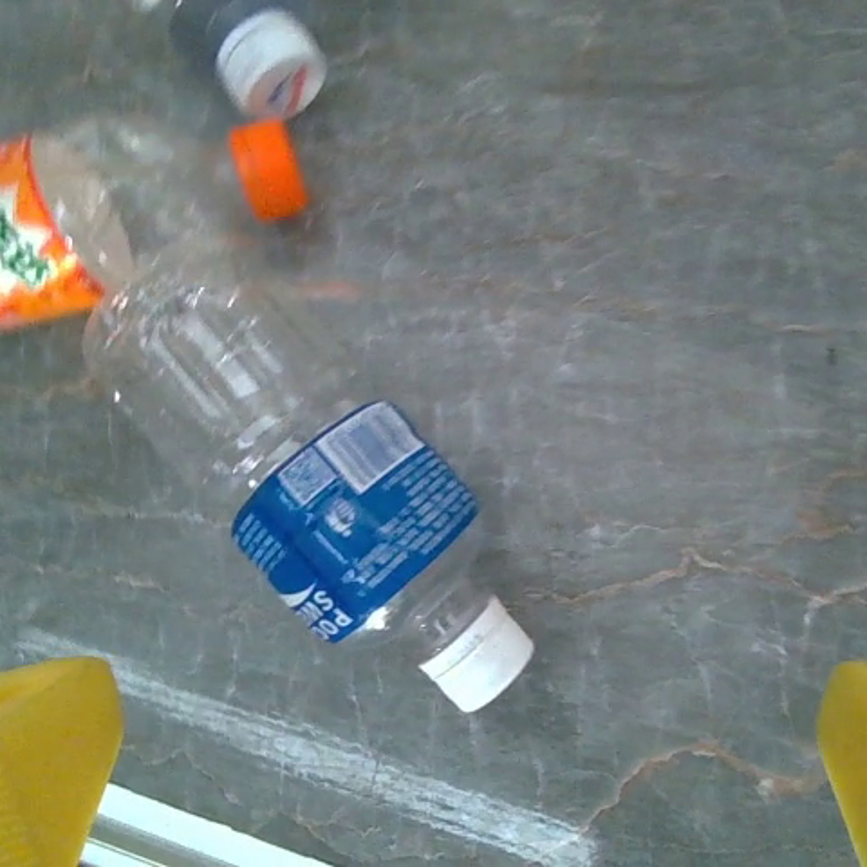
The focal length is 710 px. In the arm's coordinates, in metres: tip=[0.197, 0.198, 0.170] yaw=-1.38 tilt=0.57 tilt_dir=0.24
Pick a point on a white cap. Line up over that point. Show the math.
White cap: pixel (484, 660)
Where the gripper would land: (485, 589)
Gap right in the image ≈ 0.000 m
Gap up in the image ≈ -0.019 m
Image right, in the arm's axes = (cos(yaw), sin(yaw)) = (cos(-1.38), sin(-1.38)) = (0.190, -0.982)
Image up, in the arm's axes = (-sin(yaw), cos(yaw)) = (0.982, 0.190)
Move = gap right × image right + gap up × image up = 0.000 × (0.190, -0.982) + (-0.019) × (0.982, 0.190) = (-0.019, -0.004) m
Target = tip + move = (0.197, 0.198) + (-0.019, -0.004) = (0.178, 0.194) m
Length of the move = √((-0.019)² + (-0.004)²) = 0.019 m
Lined up before moving (within 0.02 m)? 0.019 < 0.02, so yes
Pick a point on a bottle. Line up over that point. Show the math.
Bottle: pixel (360, 524)
Where the gripper would land: (485, 589)
Gap right in the image ≈ -0.033 m
Gap up in the image ≈ 0.020 m
Image right, in the arm's axes = (cos(yaw), sin(yaw)) = (cos(-1.38), sin(-1.38)) = (0.190, -0.982)
Image up, in the arm's axes = (-sin(yaw), cos(yaw)) = (0.982, 0.190)
Move = gap right × image right + gap up × image up = -0.033 × (0.190, -0.982) + 0.020 × (0.982, 0.190) = (0.013, 0.036) m
Target = tip + move = (0.197, 0.198) + (0.013, 0.036) = (0.210, 0.234) m
Length of the move = √(0.013² + 0.036²) = 0.038 m
Lined up before moving (within 0.02 m)? 0.038 ≥ 0.02, so no
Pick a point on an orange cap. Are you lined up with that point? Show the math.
Orange cap: pixel (259, 149)
Where the gripper would land: (485, 589)
Gap right in the image ≈ -0.071 m
Gap up in the image ≈ 0.138 m
Image right, in the arm's axes = (cos(yaw), sin(yaw)) = (cos(-1.38), sin(-1.38)) = (0.190, -0.982)
Image up, in the arm's axes = (-sin(yaw), cos(yaw)) = (0.982, 0.190)
Move = gap right × image right + gap up × image up = -0.071 × (0.190, -0.982) + 0.138 × (0.982, 0.190) = (0.122, 0.096) m
Target = tip + move = (0.197, 0.198) + (0.122, 0.096) = (0.319, 0.294) m
Length of the move = √(0.122² + 0.096²) = 0.155 m
Lined up (within 0.02 m)? 0.155 ≥ 0.02, so no
